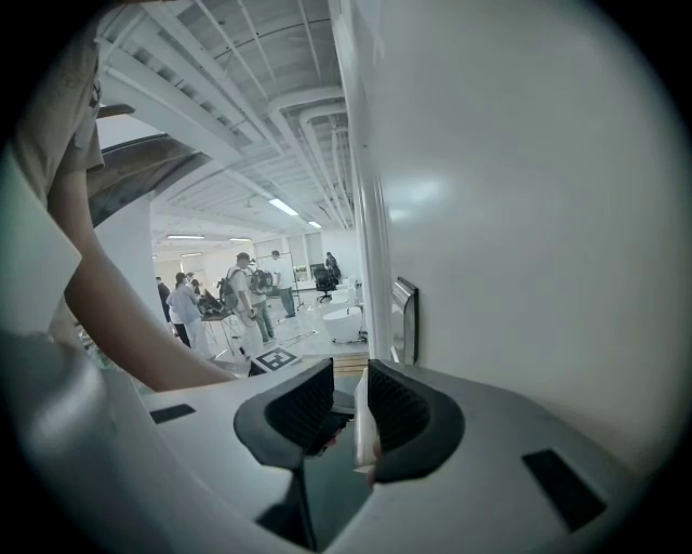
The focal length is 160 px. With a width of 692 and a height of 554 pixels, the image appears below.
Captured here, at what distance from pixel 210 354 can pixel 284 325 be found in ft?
5.60

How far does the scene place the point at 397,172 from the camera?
0.479ft

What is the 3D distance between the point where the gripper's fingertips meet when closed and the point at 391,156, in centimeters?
20.3

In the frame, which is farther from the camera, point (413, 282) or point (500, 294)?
point (413, 282)

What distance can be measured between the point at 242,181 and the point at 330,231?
2779 mm

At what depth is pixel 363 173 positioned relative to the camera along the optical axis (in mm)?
283

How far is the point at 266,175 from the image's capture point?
1.91m

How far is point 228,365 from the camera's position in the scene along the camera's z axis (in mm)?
2045

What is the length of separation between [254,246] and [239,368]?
3.24 m

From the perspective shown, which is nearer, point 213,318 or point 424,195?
point 424,195

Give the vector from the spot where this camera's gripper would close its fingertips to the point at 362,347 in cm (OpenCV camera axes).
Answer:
(21.9, 101.2, 236.9)

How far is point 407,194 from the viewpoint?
133 mm

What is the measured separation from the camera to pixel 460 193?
0.203ft

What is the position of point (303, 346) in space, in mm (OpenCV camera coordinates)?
(-804, 1148, 2665)

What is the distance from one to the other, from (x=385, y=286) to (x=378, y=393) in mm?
218

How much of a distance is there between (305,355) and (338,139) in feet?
9.19

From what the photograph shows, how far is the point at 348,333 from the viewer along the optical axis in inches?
104.88

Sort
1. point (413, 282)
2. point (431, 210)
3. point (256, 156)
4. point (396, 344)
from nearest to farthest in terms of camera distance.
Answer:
point (431, 210)
point (413, 282)
point (396, 344)
point (256, 156)

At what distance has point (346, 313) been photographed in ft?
9.04

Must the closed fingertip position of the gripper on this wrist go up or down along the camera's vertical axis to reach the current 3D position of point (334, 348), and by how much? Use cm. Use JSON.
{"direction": "down", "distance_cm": 106.3}

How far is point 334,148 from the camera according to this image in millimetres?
1244

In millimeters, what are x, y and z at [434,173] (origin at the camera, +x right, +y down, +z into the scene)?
(50, -64, 80)

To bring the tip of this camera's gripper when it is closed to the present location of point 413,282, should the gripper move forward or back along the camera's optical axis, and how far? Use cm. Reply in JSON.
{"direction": "forward", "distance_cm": 4.8}

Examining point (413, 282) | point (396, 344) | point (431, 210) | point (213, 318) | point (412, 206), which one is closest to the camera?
point (431, 210)

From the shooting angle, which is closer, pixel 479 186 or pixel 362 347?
pixel 479 186

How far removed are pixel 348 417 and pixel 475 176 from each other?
0.944 ft

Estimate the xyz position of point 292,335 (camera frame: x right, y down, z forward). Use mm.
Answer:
(-1146, 1108, 3083)
